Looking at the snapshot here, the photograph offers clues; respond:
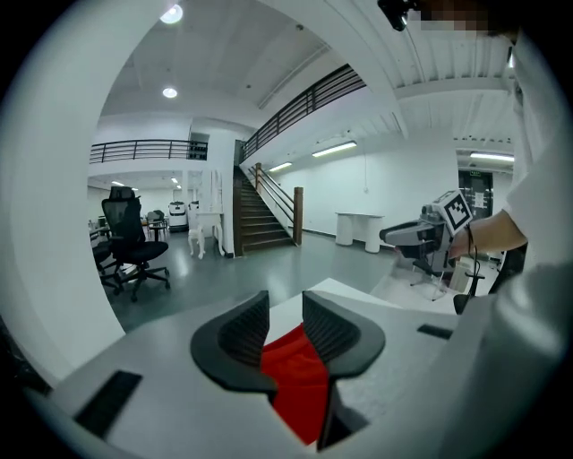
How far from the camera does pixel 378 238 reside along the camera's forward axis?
2413 mm

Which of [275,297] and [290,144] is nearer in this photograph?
[275,297]

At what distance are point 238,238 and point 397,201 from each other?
10.729 ft

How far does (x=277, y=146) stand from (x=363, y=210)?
2.805 m

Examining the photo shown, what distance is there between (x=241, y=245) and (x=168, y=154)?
17.090 feet

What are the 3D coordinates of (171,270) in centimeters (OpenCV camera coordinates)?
(-162.1, 61.4, 154.7)

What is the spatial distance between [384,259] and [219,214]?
3.120 metres

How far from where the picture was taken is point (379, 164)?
257.1cm

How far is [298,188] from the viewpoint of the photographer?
285.6 centimetres

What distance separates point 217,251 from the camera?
96.76 inches

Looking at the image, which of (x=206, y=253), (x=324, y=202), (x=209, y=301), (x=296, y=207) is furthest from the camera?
(x=324, y=202)

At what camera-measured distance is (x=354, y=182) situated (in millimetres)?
3126

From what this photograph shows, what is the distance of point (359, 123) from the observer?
7.081 ft

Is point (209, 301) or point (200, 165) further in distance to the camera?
point (200, 165)

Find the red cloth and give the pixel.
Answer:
[300,386]

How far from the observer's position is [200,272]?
1.611 meters

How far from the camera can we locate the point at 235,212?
6.932 feet

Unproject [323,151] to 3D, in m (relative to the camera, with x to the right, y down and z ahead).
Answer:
(0.964, -1.896, 3.083)
